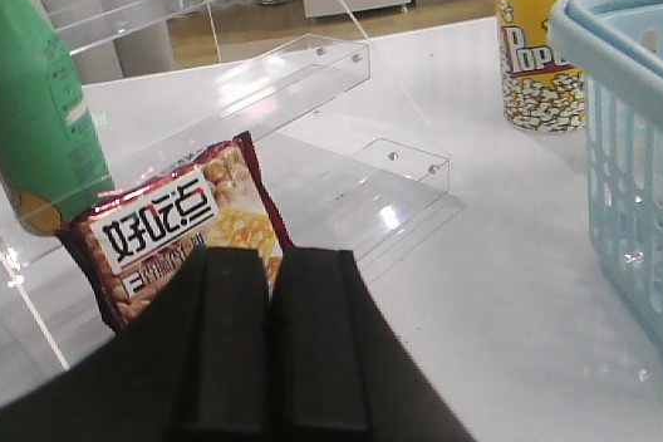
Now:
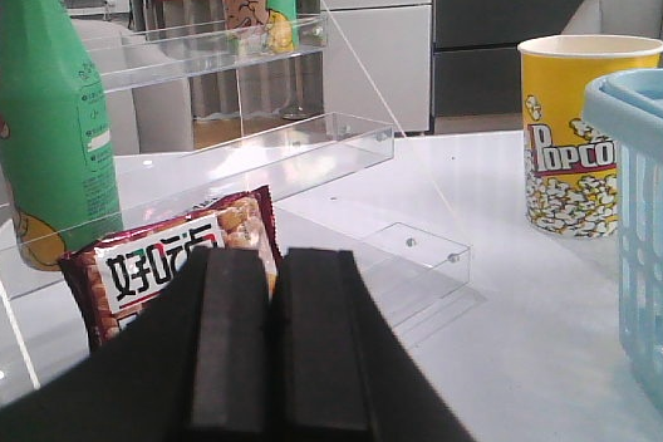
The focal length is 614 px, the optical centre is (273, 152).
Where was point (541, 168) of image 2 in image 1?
[516, 69]
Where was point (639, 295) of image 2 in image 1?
[606, 200]
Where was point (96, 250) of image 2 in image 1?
[90, 219]
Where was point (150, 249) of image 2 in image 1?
[142, 211]
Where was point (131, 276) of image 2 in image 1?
[127, 239]
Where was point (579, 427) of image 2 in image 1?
[551, 325]
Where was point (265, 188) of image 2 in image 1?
[246, 134]
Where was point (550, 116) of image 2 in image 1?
[522, 17]
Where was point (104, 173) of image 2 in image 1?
[87, 142]
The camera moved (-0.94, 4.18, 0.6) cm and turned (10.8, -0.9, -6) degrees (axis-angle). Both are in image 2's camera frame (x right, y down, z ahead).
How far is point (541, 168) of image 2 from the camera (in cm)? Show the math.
In image 1: (516, 69)
Lens distortion: small
With the camera's turn undone = (516, 69) rotated by (-10.8, 0.9, 6) degrees = (528, 211)
Shift in y = 211 - 168 = 43 px
Pixels from centre = 211 - 152 = 59 px
Depth = (focal length · move down - pixels from centre · move ahead) / shift = (614 · 4.18 - 59 · 0.6) / 43 = (2566.52 - 35.4) / 43 = 2531.12 / 43 = 58.9 cm
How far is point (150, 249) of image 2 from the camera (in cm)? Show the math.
In image 1: (142, 211)
Lens distortion: small
With the camera's turn undone = (142, 211) rotated by (-10.8, 0.9, 6) degrees = (136, 317)
Shift in y = 317 - 249 = 68 px
Pixels from centre = 317 - 152 = 165 px
Depth = (focal length · move down - pixels from centre · move ahead) / shift = (614 · 4.18 - 165 · 0.6) / 68 = (2566.52 - 99) / 68 = 2467.52 / 68 = 36.3 cm
